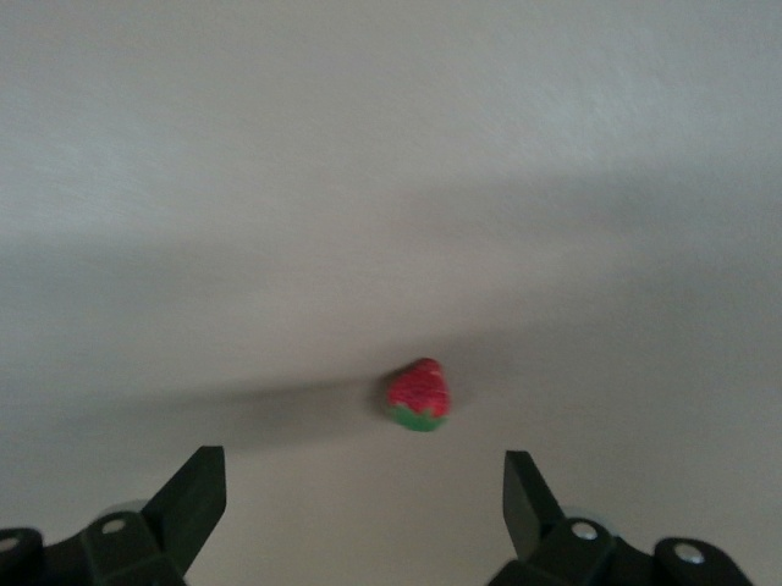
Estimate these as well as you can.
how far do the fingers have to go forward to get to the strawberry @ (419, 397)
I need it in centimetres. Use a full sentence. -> Moving straight along its axis, the tool tip reaches the level of the strawberry @ (419, 397) after 7.2 centimetres.
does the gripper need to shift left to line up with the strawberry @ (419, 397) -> nope
